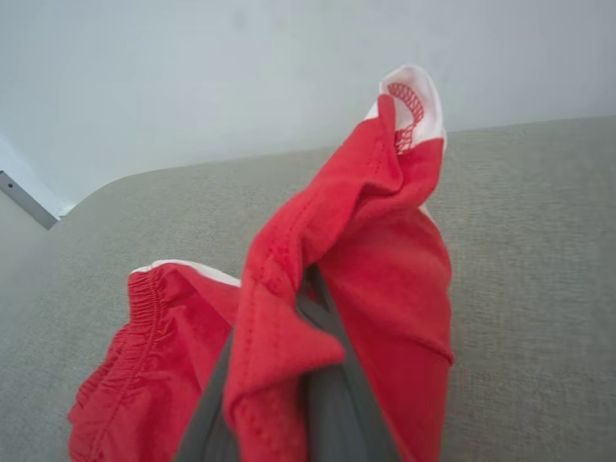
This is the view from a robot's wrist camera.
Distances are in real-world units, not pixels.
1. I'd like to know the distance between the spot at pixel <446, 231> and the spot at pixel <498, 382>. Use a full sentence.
As the crow flies, the spot at pixel <446, 231> to the spot at pixel <498, 382> is 9.3 centimeters.
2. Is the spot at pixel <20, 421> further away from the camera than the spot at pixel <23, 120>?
No.
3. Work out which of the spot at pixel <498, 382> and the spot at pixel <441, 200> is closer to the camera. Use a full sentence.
Between the spot at pixel <498, 382> and the spot at pixel <441, 200>, the one closer to the camera is the spot at pixel <498, 382>.
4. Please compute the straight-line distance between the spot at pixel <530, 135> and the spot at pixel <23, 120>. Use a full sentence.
In the real scene, the spot at pixel <530, 135> and the spot at pixel <23, 120> are separated by 94.5 centimeters, point to point.
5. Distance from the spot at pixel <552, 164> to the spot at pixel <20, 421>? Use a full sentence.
The straight-line distance between the spot at pixel <20, 421> and the spot at pixel <552, 164> is 41.0 centimeters.
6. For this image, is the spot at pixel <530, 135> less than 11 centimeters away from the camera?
No.
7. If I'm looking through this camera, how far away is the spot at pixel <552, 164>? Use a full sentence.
The spot at pixel <552, 164> appears at a camera distance of 21.3 centimeters.
